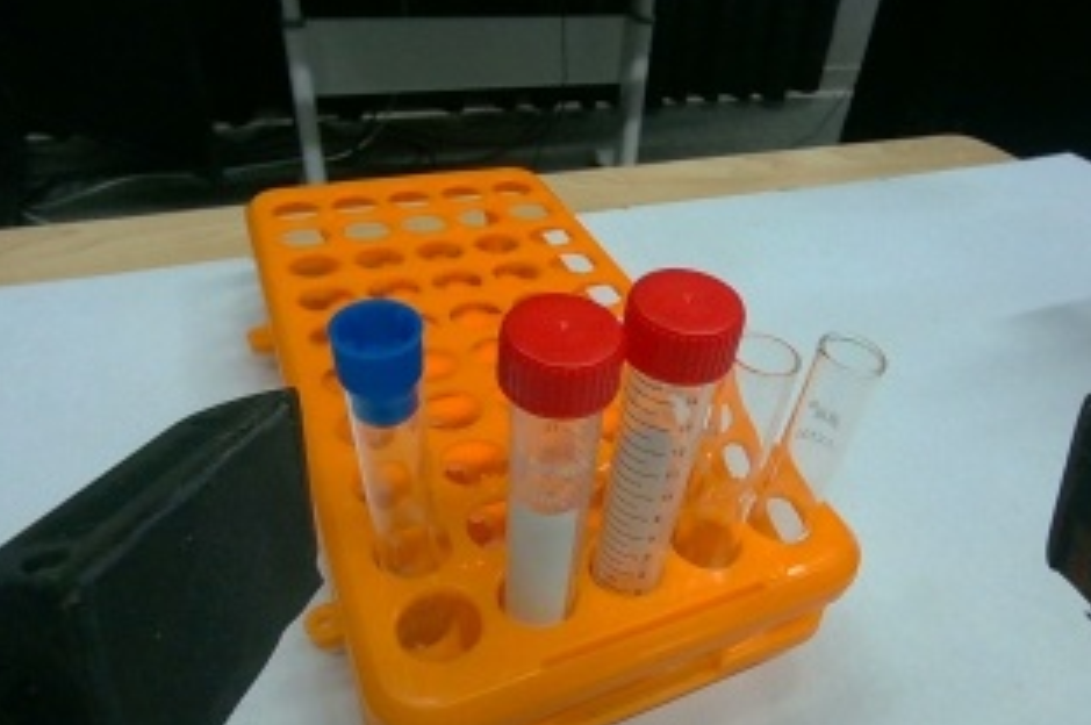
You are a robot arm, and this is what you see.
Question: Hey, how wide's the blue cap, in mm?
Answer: 14 mm.

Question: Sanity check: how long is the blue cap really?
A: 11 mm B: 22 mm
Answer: B: 22 mm

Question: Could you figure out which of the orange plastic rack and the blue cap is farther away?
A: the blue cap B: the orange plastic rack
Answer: B: the orange plastic rack

